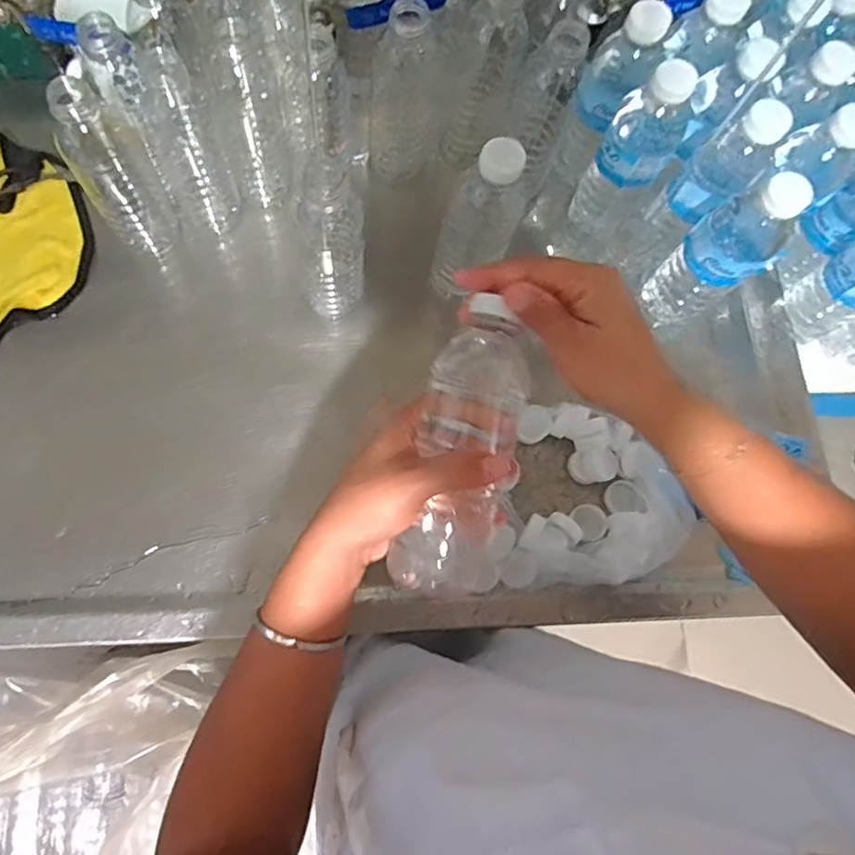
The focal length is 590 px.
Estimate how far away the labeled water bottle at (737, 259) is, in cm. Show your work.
Edges: (642, 309), (813, 186)
Actual span ≈ 17.5 cm
Span in the image = sqrt((813 - 642)^2 + (309 - 186)^2) = 211 px
Depth = focal length * actual span / span in the image = 590 * 17.5 / 211 = 48.9 cm
